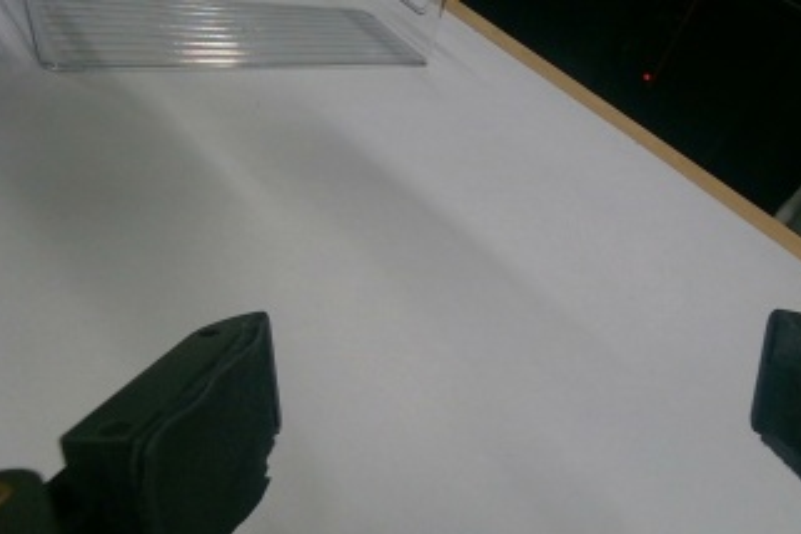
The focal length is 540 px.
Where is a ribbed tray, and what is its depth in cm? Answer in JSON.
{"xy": [213, 31], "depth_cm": 34.5}
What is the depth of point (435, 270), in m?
0.25
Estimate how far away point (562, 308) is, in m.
0.26
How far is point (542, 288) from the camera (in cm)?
26.9
